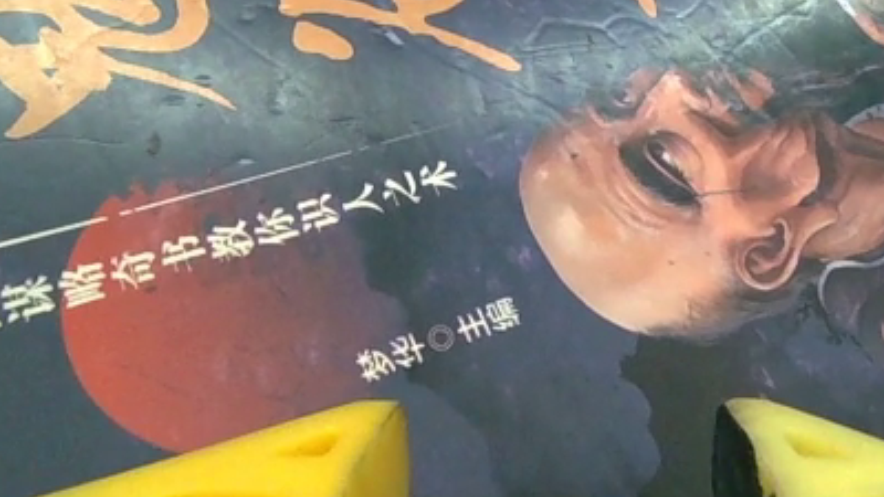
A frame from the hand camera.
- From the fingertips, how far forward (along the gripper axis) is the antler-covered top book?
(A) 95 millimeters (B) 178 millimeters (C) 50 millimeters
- C
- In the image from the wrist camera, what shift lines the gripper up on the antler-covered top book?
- Right by 2 millimeters and up by 17 millimeters.
